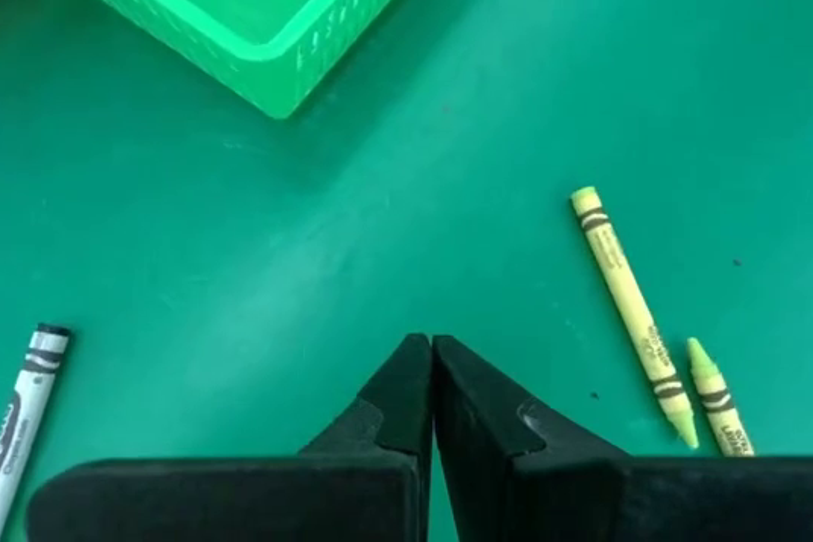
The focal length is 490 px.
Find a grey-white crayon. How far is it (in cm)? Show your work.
Location: (17, 436)
Opposite edges: (0, 430), (34, 442)
Size in the image = sqrt((34 - 0)**2 + (442 - 430)**2) = 36 px
Physical size ~ 1.0 cm
Depth = focal length * physical size / size in the image = 490 * 1.0 / 36 = 13.6 cm
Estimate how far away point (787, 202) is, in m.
0.196
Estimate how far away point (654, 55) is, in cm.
20.3
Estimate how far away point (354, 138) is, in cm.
18.0
